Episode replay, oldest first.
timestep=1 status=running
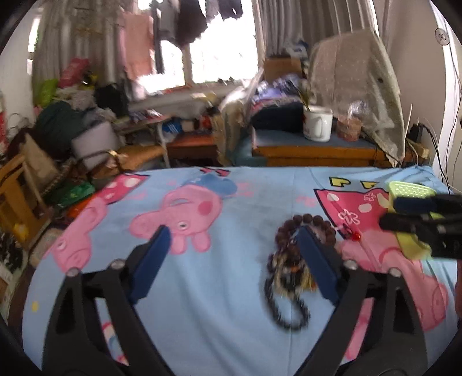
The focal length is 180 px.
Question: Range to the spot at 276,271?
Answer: 18.9 centimetres

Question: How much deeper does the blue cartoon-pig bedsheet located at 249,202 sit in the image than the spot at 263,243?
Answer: 7.9 centimetres

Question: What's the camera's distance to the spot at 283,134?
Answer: 52.0 centimetres

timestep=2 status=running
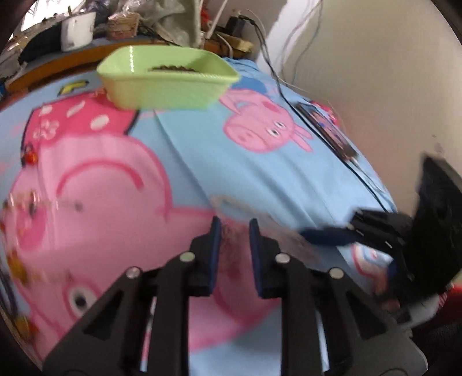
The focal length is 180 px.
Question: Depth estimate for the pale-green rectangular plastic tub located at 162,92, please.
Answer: 16.2 centimetres

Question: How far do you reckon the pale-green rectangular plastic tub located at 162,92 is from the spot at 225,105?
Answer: 9.7 centimetres

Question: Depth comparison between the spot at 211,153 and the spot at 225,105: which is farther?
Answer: the spot at 225,105

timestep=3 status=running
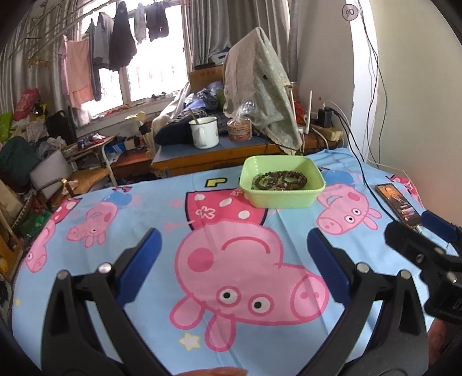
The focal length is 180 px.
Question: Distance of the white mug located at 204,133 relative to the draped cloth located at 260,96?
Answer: 21.8 centimetres

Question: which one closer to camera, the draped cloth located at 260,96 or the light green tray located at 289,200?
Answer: the light green tray

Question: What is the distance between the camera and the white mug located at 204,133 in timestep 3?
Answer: 52.7 centimetres

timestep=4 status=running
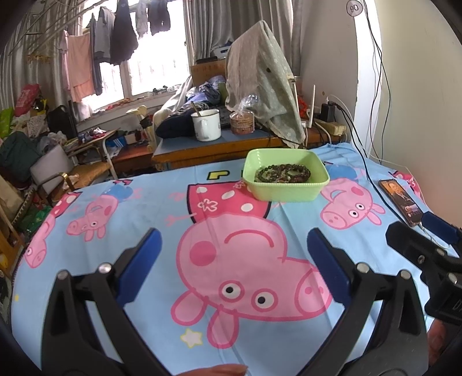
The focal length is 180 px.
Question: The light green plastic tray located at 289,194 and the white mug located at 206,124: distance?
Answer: 33.0 centimetres

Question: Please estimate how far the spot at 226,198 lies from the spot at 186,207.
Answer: 8.5 centimetres

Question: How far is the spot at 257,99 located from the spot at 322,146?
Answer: 27.7 centimetres

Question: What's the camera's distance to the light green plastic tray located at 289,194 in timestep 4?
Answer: 32.7 centimetres

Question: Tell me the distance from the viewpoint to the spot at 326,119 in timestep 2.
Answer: 35.9 centimetres

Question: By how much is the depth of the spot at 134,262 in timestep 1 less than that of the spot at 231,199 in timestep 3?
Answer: 31.8 centimetres

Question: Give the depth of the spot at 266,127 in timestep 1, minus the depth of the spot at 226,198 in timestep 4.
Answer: 18.8 centimetres

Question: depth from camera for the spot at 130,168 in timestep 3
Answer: 149.9 centimetres

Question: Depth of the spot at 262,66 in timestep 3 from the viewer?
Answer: 45.8 centimetres

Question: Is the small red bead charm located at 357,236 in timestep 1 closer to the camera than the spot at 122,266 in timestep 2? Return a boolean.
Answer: false

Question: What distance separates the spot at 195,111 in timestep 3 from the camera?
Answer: 66.4 centimetres

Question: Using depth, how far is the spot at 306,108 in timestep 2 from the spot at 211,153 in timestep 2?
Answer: 27.4 centimetres

